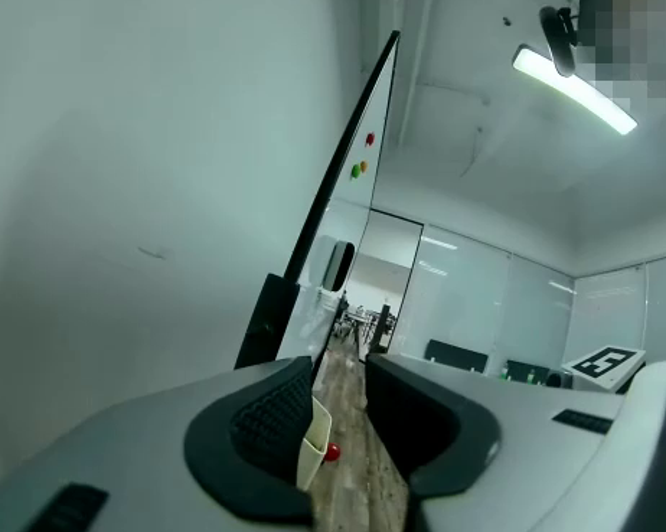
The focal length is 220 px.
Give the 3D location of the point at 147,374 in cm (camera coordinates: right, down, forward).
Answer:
(-72.4, 43.4, 66.1)

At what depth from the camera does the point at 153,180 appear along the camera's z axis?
1.699 feet

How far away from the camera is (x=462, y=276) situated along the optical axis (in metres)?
2.272

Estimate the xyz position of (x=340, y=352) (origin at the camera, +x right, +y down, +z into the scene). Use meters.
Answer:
(0.123, 1.367, 3.317)

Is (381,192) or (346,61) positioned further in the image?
(381,192)

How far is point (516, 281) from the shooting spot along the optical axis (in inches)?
82.92

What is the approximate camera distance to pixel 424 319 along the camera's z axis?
227.7 cm

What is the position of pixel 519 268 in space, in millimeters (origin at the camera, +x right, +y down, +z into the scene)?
(2222, 62, 2124)

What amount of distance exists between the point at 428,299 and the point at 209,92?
2.499 m

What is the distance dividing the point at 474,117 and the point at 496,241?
1.458 metres

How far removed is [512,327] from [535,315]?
0.359 metres

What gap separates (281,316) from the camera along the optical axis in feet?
0.730

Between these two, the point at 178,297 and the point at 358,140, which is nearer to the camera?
the point at 358,140

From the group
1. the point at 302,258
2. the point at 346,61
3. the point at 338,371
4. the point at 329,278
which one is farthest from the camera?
the point at 338,371

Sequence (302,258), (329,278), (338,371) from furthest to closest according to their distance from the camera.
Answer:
(338,371)
(329,278)
(302,258)

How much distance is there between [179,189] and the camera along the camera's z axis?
623 mm

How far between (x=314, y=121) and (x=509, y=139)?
227.7 centimetres

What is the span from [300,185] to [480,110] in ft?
6.906

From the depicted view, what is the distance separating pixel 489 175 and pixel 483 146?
0.476 meters

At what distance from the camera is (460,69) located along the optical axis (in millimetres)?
1408

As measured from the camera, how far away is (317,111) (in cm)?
136.5

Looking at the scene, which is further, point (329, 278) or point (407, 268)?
point (407, 268)

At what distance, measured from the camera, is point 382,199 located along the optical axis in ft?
8.605
